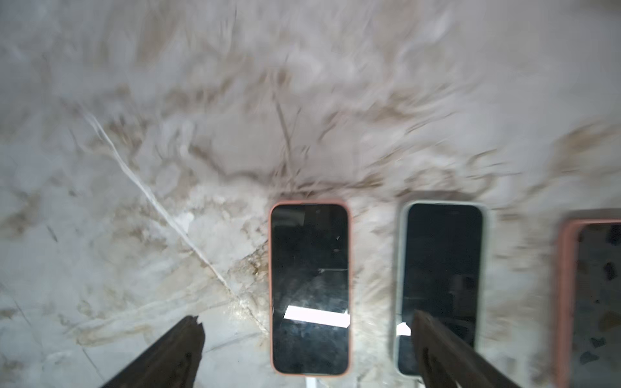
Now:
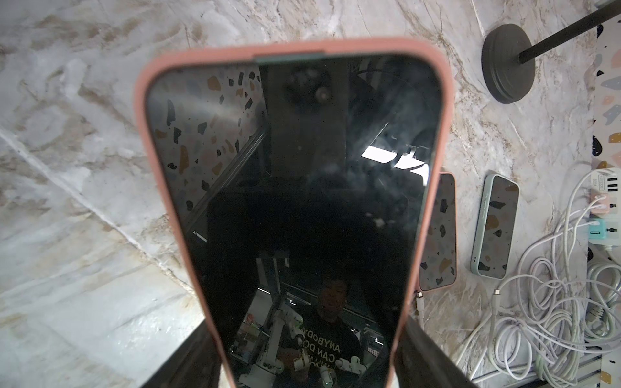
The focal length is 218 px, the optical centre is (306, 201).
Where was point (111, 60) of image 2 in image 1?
[210, 120]
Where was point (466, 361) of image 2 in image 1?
out of view
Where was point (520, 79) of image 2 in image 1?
out of view
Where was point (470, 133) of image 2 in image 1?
out of view
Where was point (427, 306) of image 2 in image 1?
out of view
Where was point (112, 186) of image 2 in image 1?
[207, 229]
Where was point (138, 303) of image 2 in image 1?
[223, 334]
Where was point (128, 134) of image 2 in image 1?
[220, 184]
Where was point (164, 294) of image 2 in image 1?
[243, 329]
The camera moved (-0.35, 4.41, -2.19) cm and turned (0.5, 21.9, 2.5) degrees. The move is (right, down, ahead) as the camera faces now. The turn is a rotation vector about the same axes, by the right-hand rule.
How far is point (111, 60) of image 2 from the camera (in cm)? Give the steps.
Match in image 1: (210, 120)
Lens distortion: small, but non-square pixels can throw off triangulation
Depth by eye ≈ 17.8 cm
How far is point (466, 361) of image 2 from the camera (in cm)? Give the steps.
Match in image 1: out of view, so can't triangulate
Depth by eye ≈ 33.2 cm
